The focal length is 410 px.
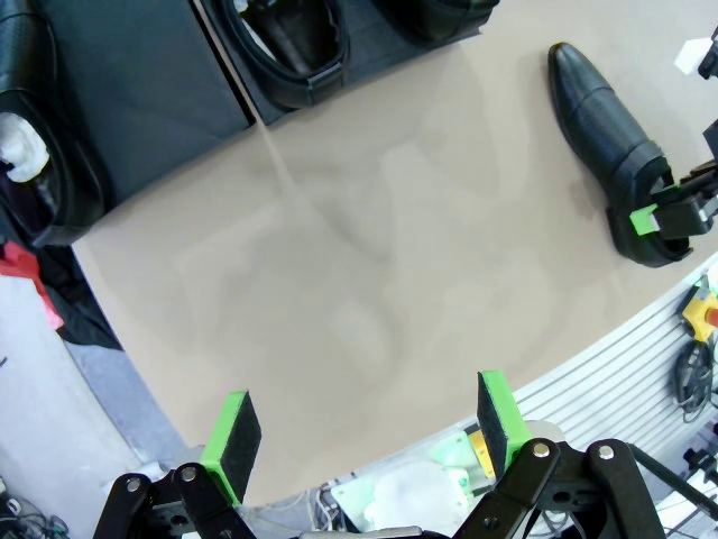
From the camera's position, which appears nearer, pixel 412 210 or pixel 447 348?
pixel 412 210

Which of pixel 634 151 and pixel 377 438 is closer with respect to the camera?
pixel 634 151

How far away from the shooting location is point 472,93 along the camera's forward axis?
1.276 ft

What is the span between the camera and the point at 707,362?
2.066ft

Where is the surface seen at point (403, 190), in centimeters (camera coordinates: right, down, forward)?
(4.1, -8.6, 40.2)

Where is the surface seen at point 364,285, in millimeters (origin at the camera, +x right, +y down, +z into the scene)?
(2, 10, 418)

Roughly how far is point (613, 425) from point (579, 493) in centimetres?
76.0

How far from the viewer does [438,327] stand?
43.4 centimetres

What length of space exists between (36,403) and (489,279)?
6.164 feet

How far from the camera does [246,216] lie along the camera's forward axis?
392 millimetres

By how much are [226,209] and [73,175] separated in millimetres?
166

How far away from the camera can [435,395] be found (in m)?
0.450

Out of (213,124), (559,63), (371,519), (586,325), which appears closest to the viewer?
(213,124)

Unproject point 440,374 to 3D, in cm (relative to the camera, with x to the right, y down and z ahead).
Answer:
(8.8, 11.0, 44.5)

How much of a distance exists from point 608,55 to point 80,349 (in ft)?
5.745

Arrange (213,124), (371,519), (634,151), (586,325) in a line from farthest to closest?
(371,519) → (586,325) → (634,151) → (213,124)

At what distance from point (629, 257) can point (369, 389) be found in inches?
13.42

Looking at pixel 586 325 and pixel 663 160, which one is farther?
pixel 586 325

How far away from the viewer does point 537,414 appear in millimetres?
632

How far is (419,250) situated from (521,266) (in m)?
0.120

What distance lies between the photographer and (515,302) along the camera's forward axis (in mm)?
438

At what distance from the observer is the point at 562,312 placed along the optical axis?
446 mm

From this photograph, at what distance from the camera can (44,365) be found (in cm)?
128.6
